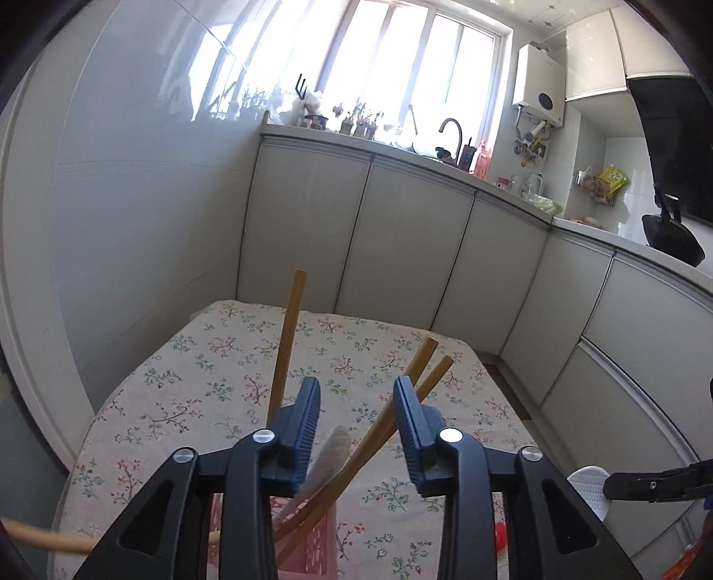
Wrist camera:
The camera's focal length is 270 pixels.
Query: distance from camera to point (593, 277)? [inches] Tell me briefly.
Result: Depth: 27.4 inches.
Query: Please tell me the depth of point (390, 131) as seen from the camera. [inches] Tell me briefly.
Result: That's 51.6 inches.
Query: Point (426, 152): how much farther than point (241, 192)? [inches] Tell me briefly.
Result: About 15.1 inches.
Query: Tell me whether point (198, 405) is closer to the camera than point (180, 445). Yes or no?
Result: No.
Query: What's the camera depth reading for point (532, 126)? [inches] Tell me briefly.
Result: 45.4 inches or so.
